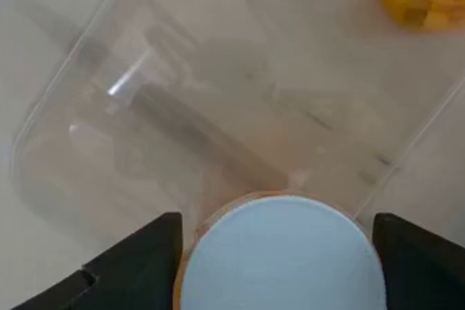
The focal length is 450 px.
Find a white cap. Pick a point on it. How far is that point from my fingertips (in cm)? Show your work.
Where the fingertips would meet: at (285, 230), depth ≈ 10.9 cm
White cap: at (281, 292), depth ≈ 9.5 cm
Forward = object depth - fingertip depth = 9.5 - 10.9 = -1.4 cm
Right of the fingertips ≈ -0.2 cm
Down from the fingertips ≈ 1.1 cm
Straight-line distance = sqrt(forward^2 + right^2 + down^2) = sqrt((-1.4)^2 + (-0.2)^2 + 1.1^2) = 1.8 cm
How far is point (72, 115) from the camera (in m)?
0.162
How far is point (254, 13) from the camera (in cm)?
15.6
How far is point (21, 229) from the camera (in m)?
0.170
